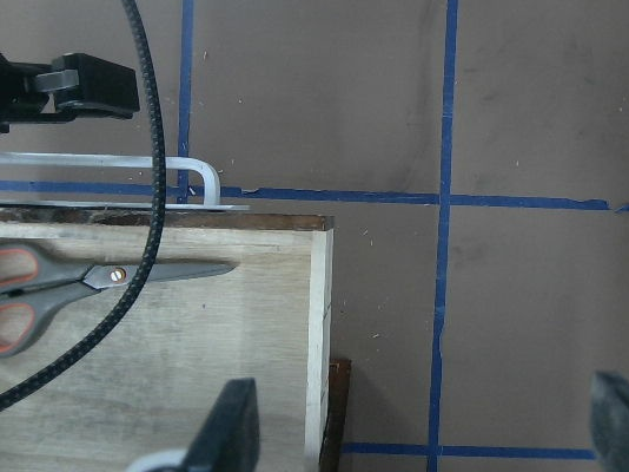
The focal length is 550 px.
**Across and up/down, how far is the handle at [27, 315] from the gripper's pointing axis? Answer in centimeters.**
Move the gripper 26.4 cm to the left and 5.5 cm down.

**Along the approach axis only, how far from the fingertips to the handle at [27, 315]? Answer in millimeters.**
I'd say 220 mm.

